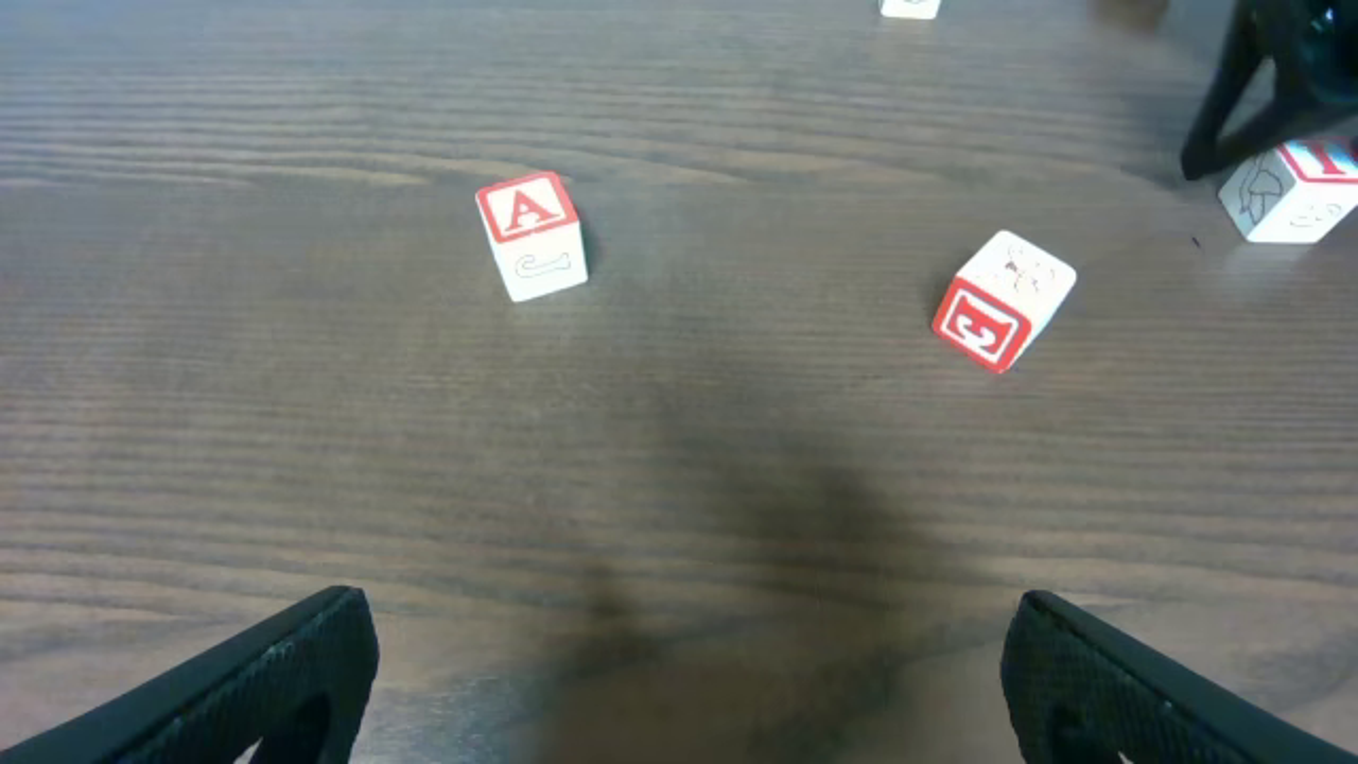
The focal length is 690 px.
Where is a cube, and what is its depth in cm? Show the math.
Location: (1011, 285)
Opposite edges: (965, 354), (1037, 246)
Apparent size = sqrt((1037 - 965)^2 + (354 - 246)^2) = 130 px
True size: about 4.2 cm
Distance from the camera = focal length * true size / apparent size = 690 * 4.2 / 130 = 22.3 cm
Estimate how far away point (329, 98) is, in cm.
32.1
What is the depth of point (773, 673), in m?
0.184
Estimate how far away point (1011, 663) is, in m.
0.095
